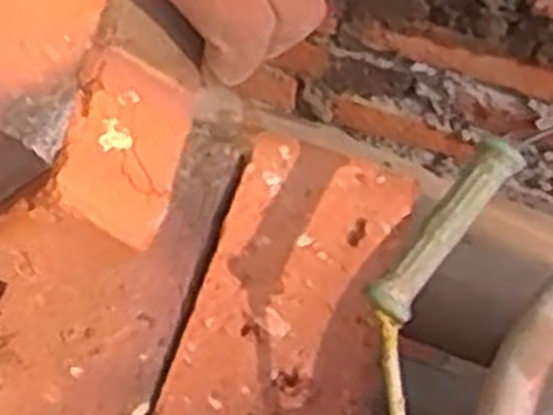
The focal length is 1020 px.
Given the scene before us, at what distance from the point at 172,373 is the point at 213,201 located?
0.272ft

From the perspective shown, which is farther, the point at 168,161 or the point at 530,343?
the point at 530,343

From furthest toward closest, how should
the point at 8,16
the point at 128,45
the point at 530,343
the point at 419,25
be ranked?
the point at 419,25, the point at 530,343, the point at 128,45, the point at 8,16

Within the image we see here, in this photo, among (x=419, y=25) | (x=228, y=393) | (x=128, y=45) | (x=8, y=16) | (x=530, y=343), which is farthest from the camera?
(x=419, y=25)

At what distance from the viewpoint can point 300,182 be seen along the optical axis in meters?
0.471

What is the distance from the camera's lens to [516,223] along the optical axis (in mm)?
624

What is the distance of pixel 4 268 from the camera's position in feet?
1.163

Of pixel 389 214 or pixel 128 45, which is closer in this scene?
pixel 128 45

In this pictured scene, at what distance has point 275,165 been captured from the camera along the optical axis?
1.556ft

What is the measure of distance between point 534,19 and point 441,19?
6.1cm

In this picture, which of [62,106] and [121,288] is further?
[121,288]

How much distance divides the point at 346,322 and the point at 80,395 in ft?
0.386

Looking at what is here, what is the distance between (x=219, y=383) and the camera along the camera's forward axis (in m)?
0.434

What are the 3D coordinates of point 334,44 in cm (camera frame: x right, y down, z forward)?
(4.4, -12.5, 79.5)

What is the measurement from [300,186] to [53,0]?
0.180 m

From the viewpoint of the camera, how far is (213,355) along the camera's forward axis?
440mm

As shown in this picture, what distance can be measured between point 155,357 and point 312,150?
0.391 feet

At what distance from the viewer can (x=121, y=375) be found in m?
0.438

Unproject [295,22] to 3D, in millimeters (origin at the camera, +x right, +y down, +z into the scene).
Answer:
(6, -62, 347)

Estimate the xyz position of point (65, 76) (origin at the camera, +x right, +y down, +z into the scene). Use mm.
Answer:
(-66, -41, 314)

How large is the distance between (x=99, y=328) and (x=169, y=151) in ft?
0.434

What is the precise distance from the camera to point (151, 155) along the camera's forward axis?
33.3cm

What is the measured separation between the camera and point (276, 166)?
1.554 ft
